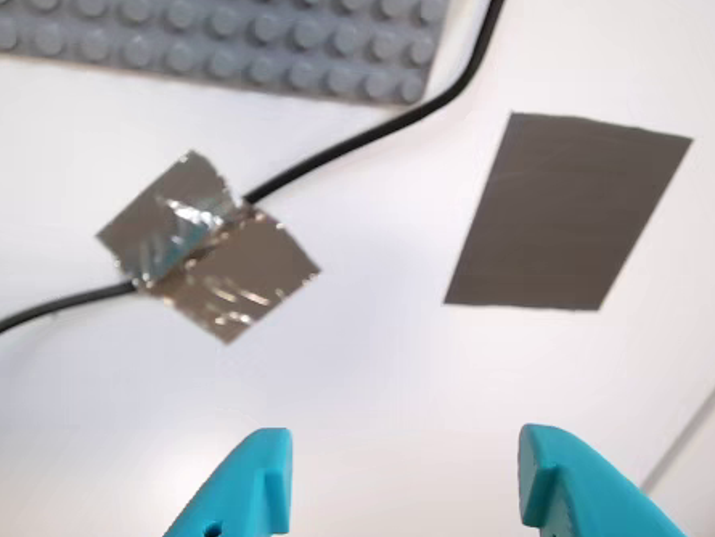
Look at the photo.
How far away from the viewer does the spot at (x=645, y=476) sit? Approx. 25.3 cm.
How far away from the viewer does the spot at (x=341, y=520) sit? Approx. 23.3 cm.
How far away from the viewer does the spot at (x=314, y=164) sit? Approx. 14.2 cm.
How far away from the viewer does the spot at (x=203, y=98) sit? Approx. 13.0 cm.
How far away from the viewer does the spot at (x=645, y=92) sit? Approx. 15.3 cm.
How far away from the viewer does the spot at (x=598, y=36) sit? Approx. 14.3 cm.
